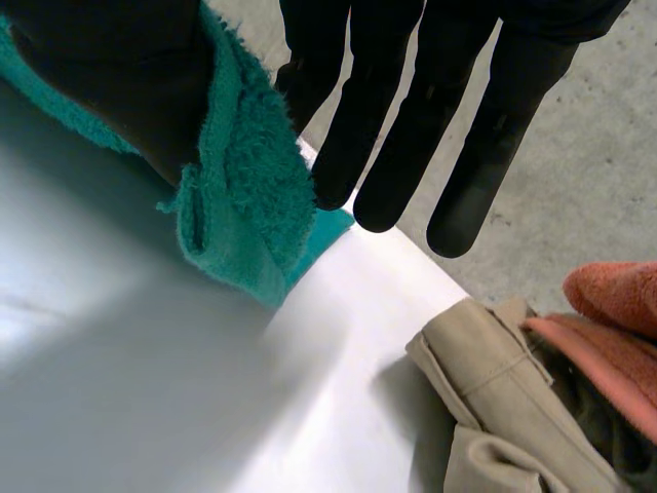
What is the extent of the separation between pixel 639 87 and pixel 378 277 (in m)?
0.390

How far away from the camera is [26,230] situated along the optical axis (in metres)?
0.189

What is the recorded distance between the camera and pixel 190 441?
0.171 metres

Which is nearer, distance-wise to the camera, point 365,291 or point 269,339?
point 269,339

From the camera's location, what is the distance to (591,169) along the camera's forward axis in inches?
19.87

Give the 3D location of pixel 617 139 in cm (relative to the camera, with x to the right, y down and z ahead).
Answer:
(35.7, -12.7, 48.9)

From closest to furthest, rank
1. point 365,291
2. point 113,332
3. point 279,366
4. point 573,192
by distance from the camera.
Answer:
1. point 113,332
2. point 279,366
3. point 365,291
4. point 573,192

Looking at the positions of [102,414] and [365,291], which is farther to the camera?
[365,291]

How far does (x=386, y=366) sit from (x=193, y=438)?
0.161 metres

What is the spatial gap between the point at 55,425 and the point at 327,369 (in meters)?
0.149

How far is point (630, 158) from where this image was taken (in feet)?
1.603

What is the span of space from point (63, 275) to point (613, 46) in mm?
595

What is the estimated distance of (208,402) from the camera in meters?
0.189

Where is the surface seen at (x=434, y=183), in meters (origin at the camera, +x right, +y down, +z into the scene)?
(0.155, -0.084, 0.571)

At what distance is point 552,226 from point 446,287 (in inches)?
6.74

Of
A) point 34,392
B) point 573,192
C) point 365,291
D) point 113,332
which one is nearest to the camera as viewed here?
point 34,392

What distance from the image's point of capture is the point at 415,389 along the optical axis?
0.978 ft

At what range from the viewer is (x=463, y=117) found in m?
0.539

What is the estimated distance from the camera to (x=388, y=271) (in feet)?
1.410

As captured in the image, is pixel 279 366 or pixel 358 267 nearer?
pixel 279 366

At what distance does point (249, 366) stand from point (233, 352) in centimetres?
1.1

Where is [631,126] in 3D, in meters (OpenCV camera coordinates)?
(0.369, -0.140, 0.482)

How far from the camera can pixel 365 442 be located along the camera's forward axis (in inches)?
9.08
